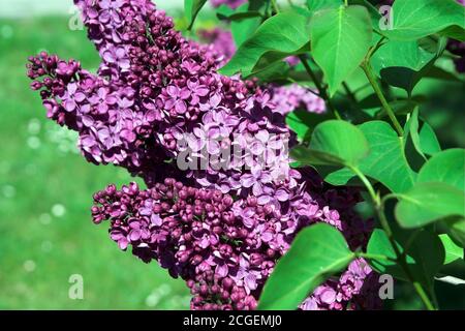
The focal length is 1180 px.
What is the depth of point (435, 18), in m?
0.728
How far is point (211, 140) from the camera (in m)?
0.741
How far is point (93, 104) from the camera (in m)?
0.773
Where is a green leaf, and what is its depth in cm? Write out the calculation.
Pixel: (305, 267)
Opposite edges: (258, 308), (340, 233)
Apparent size = √((340 − 258)² + (308 − 233)²) = 111 px
Real size ≈ 6.0 cm
Depth = focal length × real size ÷ apparent size = 1180 × 6.0 ÷ 111 = 63.8 cm
